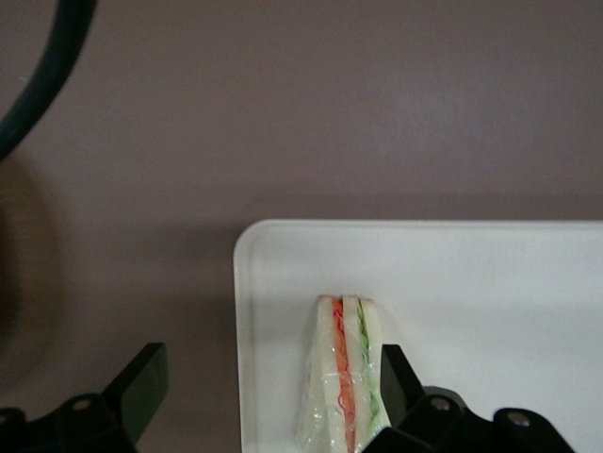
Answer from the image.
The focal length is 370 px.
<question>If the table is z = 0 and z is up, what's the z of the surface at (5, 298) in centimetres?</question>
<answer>0.0 centimeters</answer>
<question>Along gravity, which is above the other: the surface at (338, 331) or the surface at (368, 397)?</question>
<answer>the surface at (368, 397)</answer>
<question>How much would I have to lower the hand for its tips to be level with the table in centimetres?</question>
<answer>14.9 centimeters</answer>
